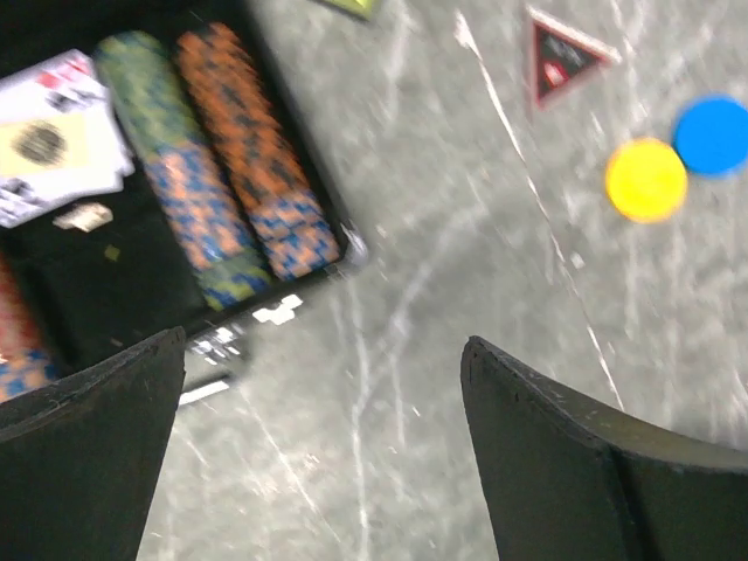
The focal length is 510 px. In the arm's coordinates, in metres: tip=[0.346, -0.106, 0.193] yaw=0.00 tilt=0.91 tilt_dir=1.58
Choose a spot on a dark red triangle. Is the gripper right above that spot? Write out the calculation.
Dark red triangle: at (568, 55)
Going straight down, the gripper lands at: (337, 316)
Offset right in the image ≈ 0.147 m
Offset up in the image ≈ 0.168 m
Image right, in the arm's axes = (cos(yaw), sin(yaw)) = (cos(0.00), sin(0.00)) = (1.000, 0.000)
Image up, in the arm's axes = (-sin(yaw), cos(yaw)) = (0.000, 1.000)
Move = offset right · image right + offset up · image up = 0.147 · (1.000, 0.000) + 0.168 · (0.000, 1.000) = (0.147, 0.168) m
Goal = tip + move = (0.346, -0.106) + (0.147, 0.168) = (0.493, 0.062) m
Distance to move = √(0.147² + 0.168²) = 0.223 m
Lined up (within 0.02 m)? 0.223 ≥ 0.02, so no
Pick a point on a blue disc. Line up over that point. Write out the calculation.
Blue disc: at (717, 127)
Going straight down, the gripper lands at: (337, 316)
Offset right in the image ≈ 0.239 m
Offset up in the image ≈ 0.121 m
Image right, in the arm's axes = (cos(yaw), sin(yaw)) = (cos(0.00), sin(0.00)) = (1.000, 0.000)
Image up, in the arm's axes = (-sin(yaw), cos(yaw)) = (0.000, 1.000)
Move = offset right · image right + offset up · image up = 0.239 · (1.000, 0.000) + 0.121 · (0.000, 1.000) = (0.239, 0.121) m
Goal = tip + move = (0.346, -0.106) + (0.239, 0.121) = (0.585, 0.015) m
Distance to move = √(0.239² + 0.121²) = 0.268 m
Lined up before the move (within 0.02 m)? 0.268 ≥ 0.02, so no
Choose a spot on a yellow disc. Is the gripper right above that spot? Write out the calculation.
Yellow disc: at (644, 174)
Going straight down, the gripper lands at: (337, 316)
Offset right in the image ≈ 0.194 m
Offset up in the image ≈ 0.092 m
Image right, in the arm's axes = (cos(yaw), sin(yaw)) = (cos(0.00), sin(0.00)) = (1.000, 0.000)
Image up, in the arm's axes = (-sin(yaw), cos(yaw)) = (0.000, 1.000)
Move = offset right · image right + offset up · image up = 0.194 · (1.000, 0.000) + 0.092 · (0.000, 1.000) = (0.194, 0.092) m
Goal = tip + move = (0.346, -0.106) + (0.194, 0.092) = (0.540, -0.014) m
Distance to move = √(0.194² + 0.092²) = 0.215 m
Lined up (within 0.02 m)? 0.215 ≥ 0.02, so no
